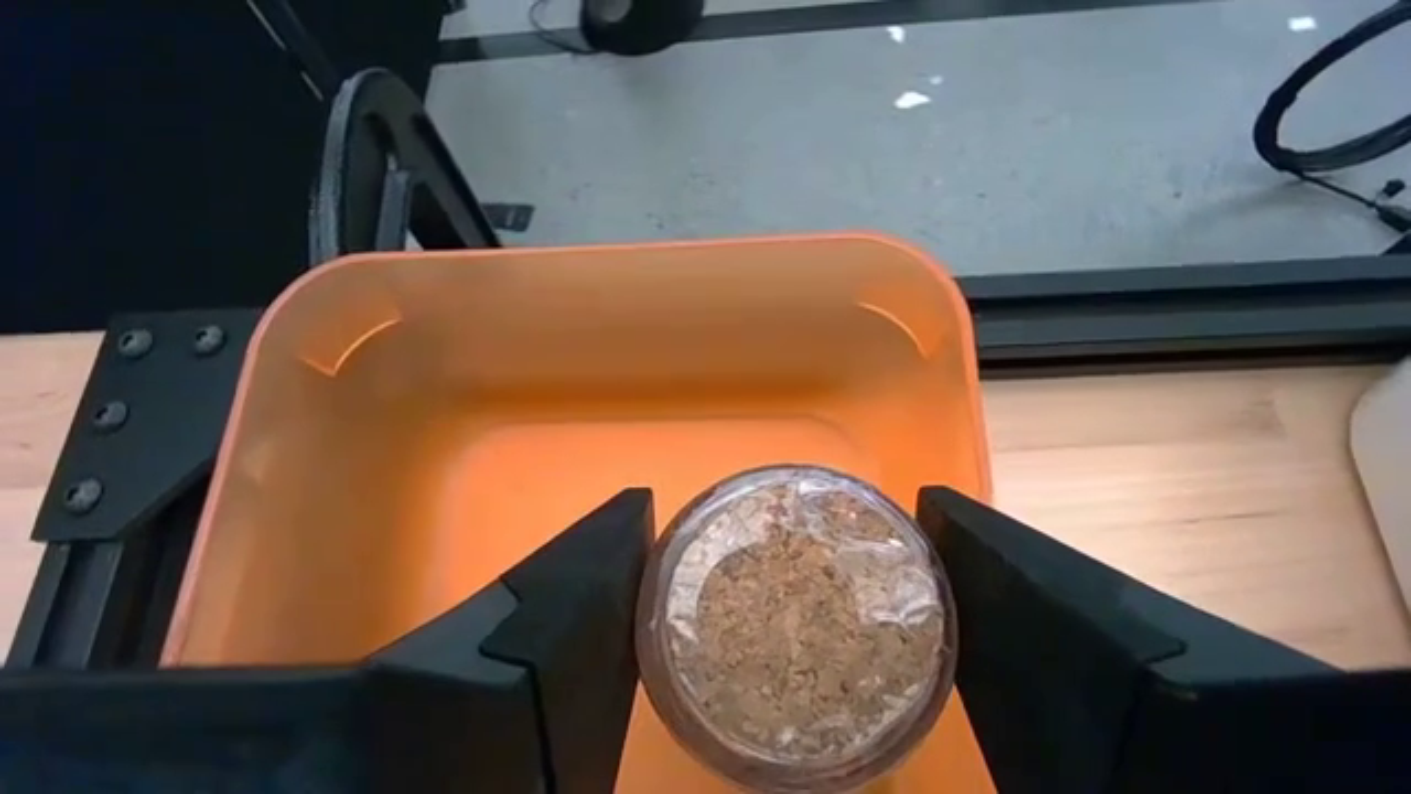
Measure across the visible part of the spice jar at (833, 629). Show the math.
True size ≈ 3.7 cm
Opposite edges: (638, 629), (955, 629)
Apparent size = 955 - 638 = 317 px
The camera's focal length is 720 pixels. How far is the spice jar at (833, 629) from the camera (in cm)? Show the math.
Depth = focal length * true size / apparent size = 720 * 3.7 / 317 = 8.4 cm
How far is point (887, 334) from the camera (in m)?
0.14
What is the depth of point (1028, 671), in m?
0.07
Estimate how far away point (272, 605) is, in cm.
12.9
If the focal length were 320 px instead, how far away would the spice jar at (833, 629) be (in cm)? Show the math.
Depth = focal length * true size / apparent size = 320 * 3.7 / 317 = 3.7 cm
